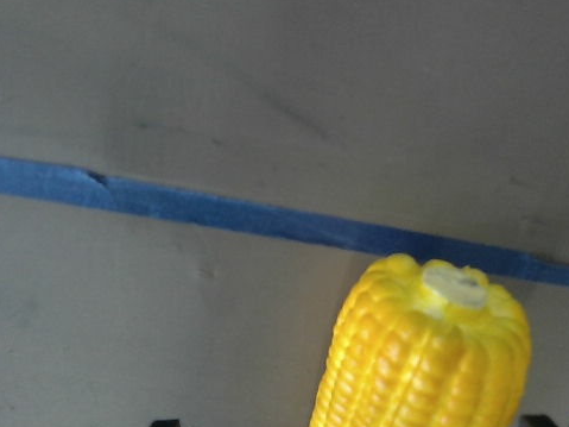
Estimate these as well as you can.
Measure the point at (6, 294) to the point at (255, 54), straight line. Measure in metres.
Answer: 0.097
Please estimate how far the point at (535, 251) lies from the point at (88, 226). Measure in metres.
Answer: 0.131
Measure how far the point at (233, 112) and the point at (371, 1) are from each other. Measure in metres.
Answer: 0.041
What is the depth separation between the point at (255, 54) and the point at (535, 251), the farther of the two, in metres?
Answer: 0.037
